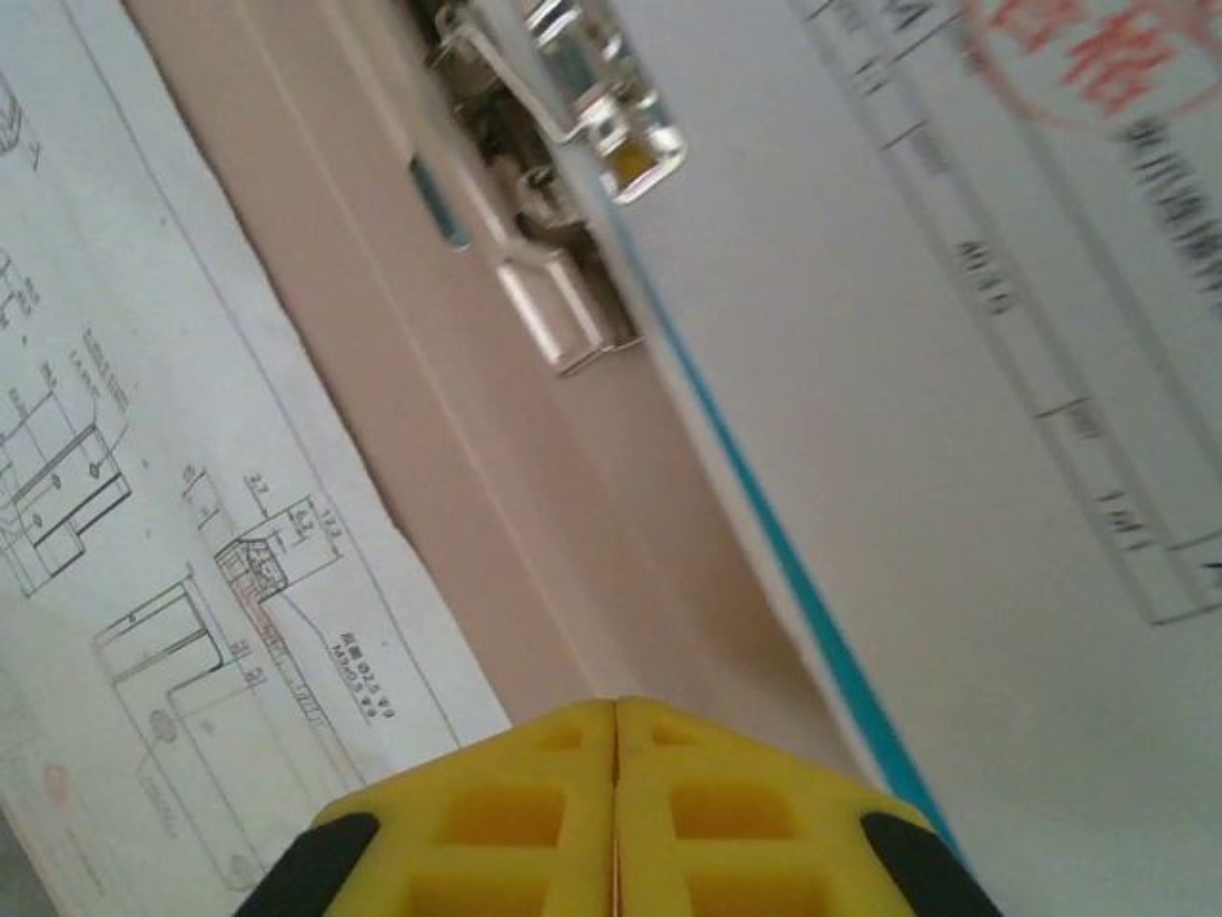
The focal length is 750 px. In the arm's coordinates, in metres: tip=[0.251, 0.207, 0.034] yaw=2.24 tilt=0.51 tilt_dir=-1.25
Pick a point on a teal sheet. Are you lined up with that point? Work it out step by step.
Teal sheet: pixel (802, 593)
Going straight down, the gripper lands at: (683, 659)
Gap right in the picture ≈ 0.017 m
Gap up in the picture ≈ 0.015 m
Picture right, in the arm's axes = (cos(yaw), sin(yaw)) = (cos(2.24), sin(2.24)) = (-0.620, 0.784)
Picture up, in the arm's axes = (-sin(yaw), cos(yaw)) = (-0.784, -0.620)
Move = gap right · picture right + gap up · picture up = 0.017 · (-0.620, 0.784) + 0.015 · (-0.784, -0.620) = (-0.022, 0.004) m
Target = tip + move = (0.251, 0.207) + (-0.022, 0.004) = (0.229, 0.211) m
Length of the move = √((-0.022)² + 0.004²) = 0.022 m
Lined up (within 0.02 m)? 0.022 ≥ 0.02, so no
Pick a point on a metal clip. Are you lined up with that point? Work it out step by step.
Metal clip: pixel (571, 117)
Going straight down, the gripper lands at: (683, 659)
Gap right in the picture ≈ -0.017 m
Gap up in the picture ≈ 0.075 m
Picture right, in the arm's axes = (cos(yaw), sin(yaw)) = (cos(2.24), sin(2.24)) = (-0.620, 0.784)
Picture up, in the arm's axes = (-sin(yaw), cos(yaw)) = (-0.784, -0.620)
Move = gap right · picture right + gap up · picture up = -0.017 · (-0.620, 0.784) + 0.075 · (-0.784, -0.620) = (-0.048, -0.060) m
Target = tip + move = (0.251, 0.207) + (-0.048, -0.060) = (0.203, 0.147) m
Length of the move = √((-0.048)² + (-0.060)²) = 0.077 m
Lined up (within 0.02 m)? 0.077 ≥ 0.02, so no
